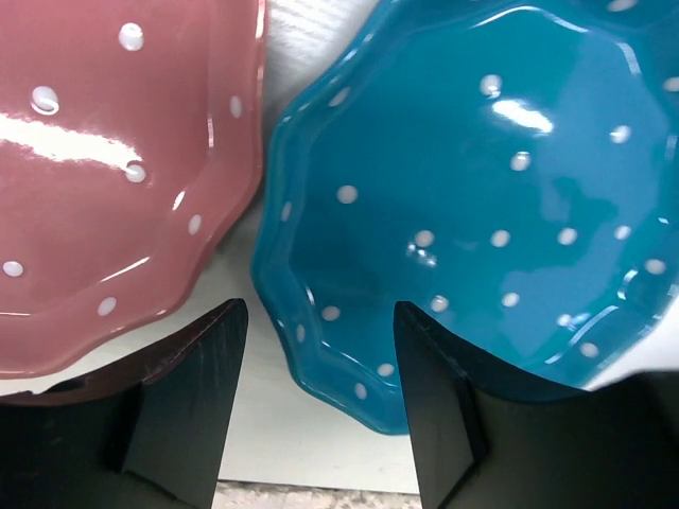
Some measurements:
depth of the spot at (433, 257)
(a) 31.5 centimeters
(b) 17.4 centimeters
(b)
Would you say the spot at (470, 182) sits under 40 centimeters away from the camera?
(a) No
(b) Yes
(b)
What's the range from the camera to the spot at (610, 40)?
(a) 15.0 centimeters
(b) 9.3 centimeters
(a)
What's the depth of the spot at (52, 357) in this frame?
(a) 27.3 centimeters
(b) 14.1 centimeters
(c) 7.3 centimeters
(b)
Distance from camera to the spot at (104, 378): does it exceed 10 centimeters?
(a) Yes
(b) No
(b)
